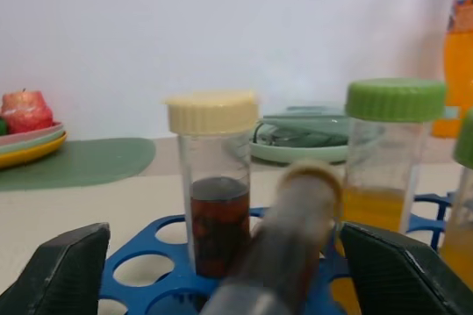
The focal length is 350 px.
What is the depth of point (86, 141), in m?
0.567
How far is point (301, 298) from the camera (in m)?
0.115
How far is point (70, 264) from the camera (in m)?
0.074
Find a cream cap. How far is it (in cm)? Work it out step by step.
Position in the image: (202, 112)
Edge pixels: (168, 116), (257, 110)
Span in pixels = √((257 − 168)² + (116 − 110)²) = 89 px
True span ≈ 3.2 cm
Distance = focal length × true span ÷ span in pixels = 350 × 3.2 ÷ 89 = 12.6 cm
